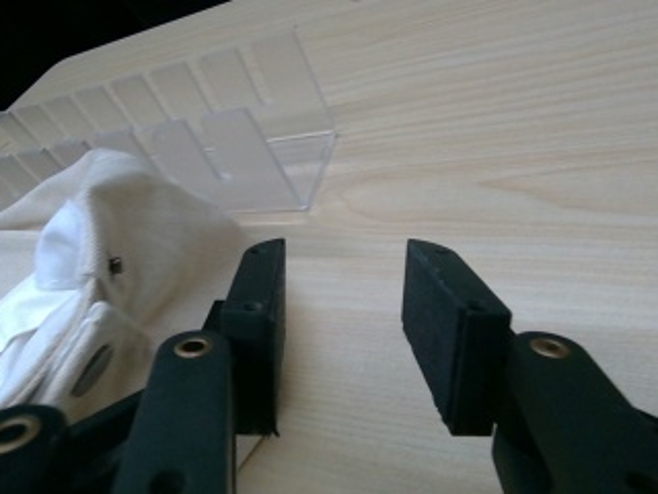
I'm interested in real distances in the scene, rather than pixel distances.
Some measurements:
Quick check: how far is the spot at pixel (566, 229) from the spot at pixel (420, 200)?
~63 mm

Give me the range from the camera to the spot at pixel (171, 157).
~232 mm

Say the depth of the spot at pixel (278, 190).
~231 mm

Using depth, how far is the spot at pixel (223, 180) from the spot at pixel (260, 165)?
~29 mm

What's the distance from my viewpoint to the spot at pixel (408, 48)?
~303 mm

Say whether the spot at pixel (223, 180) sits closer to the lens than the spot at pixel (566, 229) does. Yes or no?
No

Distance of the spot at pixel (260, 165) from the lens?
~219 mm

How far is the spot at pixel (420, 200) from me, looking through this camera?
~215 mm

